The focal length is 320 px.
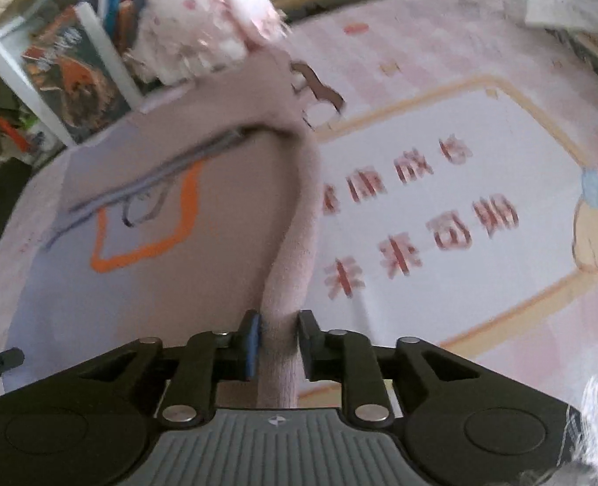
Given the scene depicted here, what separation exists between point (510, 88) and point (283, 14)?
1.117 ft

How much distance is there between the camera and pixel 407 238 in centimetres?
20.1

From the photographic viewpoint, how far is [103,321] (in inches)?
9.41

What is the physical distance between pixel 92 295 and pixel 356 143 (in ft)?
0.90

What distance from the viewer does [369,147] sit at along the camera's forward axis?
0.25 m

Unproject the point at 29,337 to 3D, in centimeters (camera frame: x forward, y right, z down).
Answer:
(26.3, -29.8, 10.8)

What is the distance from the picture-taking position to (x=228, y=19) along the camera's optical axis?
0.38 metres

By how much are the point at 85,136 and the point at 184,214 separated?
423mm

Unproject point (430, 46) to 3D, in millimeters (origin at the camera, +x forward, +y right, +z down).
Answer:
(308, 157, -225)

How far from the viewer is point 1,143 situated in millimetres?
570

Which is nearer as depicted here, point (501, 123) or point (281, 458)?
point (281, 458)

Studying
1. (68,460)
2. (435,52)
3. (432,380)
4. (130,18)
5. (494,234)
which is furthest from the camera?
(130,18)

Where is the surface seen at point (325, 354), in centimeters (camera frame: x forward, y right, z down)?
(9.2, 0.8, 3.3)

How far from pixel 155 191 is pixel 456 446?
0.33 m

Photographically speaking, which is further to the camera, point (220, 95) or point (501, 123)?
point (220, 95)

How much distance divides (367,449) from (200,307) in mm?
186

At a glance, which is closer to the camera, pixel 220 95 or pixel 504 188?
pixel 504 188

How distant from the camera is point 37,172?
0.57 metres

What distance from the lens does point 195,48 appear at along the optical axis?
397mm

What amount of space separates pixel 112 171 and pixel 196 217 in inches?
7.23

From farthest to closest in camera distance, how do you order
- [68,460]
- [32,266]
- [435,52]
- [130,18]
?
[130,18] > [32,266] > [435,52] > [68,460]

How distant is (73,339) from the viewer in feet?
0.79

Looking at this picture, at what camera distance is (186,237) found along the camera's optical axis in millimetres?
257
